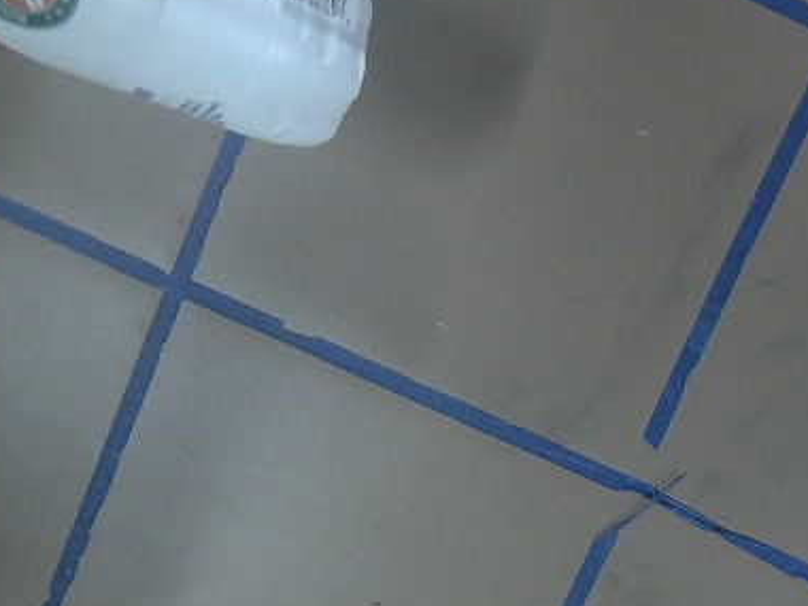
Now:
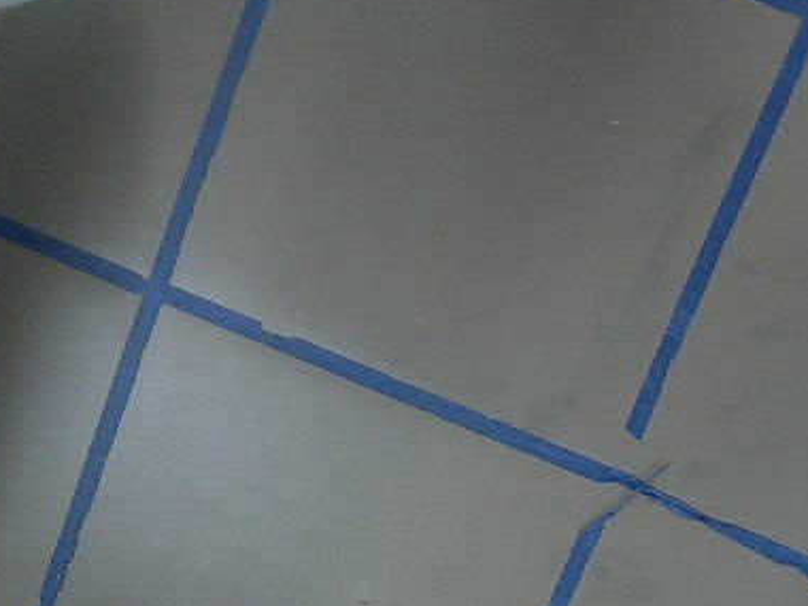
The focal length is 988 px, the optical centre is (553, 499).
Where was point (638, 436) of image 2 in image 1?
[656, 446]
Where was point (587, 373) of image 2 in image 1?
[607, 381]
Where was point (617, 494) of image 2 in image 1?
[633, 502]
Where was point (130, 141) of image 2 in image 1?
[157, 136]
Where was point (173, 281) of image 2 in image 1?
[195, 277]
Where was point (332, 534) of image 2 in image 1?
[347, 535]
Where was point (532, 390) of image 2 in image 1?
[551, 396]
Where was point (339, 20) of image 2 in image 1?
[370, 22]
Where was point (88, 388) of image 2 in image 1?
[106, 381]
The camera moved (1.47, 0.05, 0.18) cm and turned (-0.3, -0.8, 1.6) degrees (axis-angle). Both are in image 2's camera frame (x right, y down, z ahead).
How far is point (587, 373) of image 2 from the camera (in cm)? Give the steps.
Match in image 1: (607, 381)
Lens distortion: small
With the camera's turn undone = (607, 381) rotated by (0.3, 0.8, -1.6) degrees = (617, 374)
Parallax in x = 617 - 587 = 30 px
Pixels from centre = 617 - 553 = 64 px
Depth = (focal length × move right - pixels from centre × move ahead) / parallax = (988 × 1.47 - 64 × 0.18) / 30 = (1452.36 - 11.52) / 30 = 1440.84 / 30 = 48.0 cm
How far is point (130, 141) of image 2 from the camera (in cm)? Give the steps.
Match in image 1: (157, 136)
Lens distortion: small
With the camera's turn undone = (157, 136) rotated by (0.3, 0.8, -1.6) degrees = (162, 143)
Parallax in x = 162 - 130 = 32 px
Pixels from centre = 162 - 553 = -391 px
Depth = (focal length × move right - pixels from centre × move ahead) / parallax = (988 × 1.47 - (-391) × 0.18) / 32 = (1452.36 - (-70.38)) / 32 = 1522.74 / 32 = 47.6 cm
